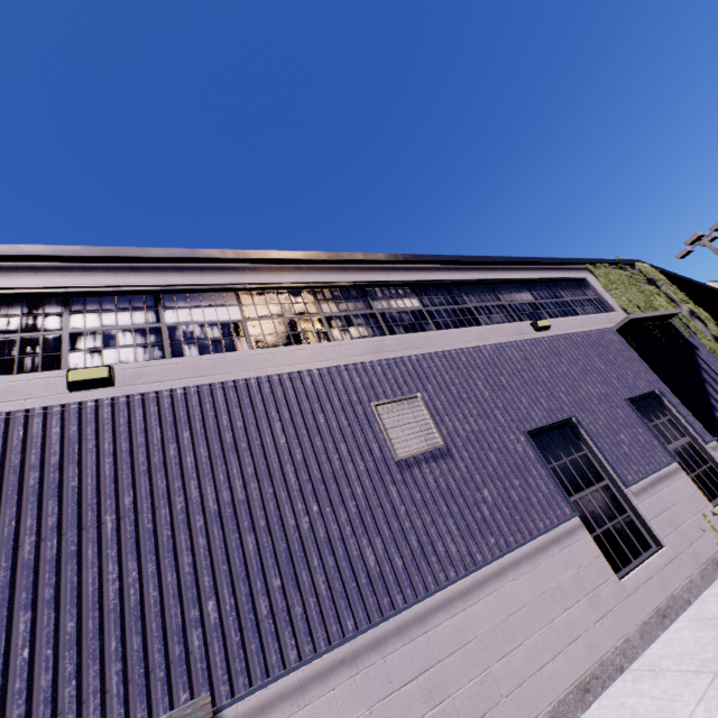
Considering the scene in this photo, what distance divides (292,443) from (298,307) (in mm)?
2791

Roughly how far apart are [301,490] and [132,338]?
3.35 meters

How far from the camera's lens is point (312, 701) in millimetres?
3521

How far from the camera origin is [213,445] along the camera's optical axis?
4.64 m

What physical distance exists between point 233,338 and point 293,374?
119 cm

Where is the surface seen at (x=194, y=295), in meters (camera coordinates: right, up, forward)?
(-2.81, 1.09, 6.15)

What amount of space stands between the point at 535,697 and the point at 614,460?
445 centimetres

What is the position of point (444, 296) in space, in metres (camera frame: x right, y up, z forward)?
(2.05, 1.49, 8.56)

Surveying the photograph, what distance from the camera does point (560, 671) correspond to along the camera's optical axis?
442cm

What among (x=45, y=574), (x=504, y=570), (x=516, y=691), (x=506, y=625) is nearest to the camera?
(x=45, y=574)

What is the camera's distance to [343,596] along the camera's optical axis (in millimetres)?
4133

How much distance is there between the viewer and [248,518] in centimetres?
428

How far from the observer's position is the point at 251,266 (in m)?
6.81

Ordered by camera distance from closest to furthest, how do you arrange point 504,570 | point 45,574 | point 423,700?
point 45,574, point 423,700, point 504,570

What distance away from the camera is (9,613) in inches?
126

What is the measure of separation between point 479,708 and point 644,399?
26.1 ft

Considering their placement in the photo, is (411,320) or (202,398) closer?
(202,398)

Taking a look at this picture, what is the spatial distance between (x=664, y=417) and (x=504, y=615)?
703cm

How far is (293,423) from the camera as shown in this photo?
17.0 feet

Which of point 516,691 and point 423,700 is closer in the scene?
point 423,700

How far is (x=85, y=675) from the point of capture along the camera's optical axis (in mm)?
3143

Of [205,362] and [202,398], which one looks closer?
[202,398]

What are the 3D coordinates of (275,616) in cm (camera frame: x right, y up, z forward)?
(-89, -274, 382)
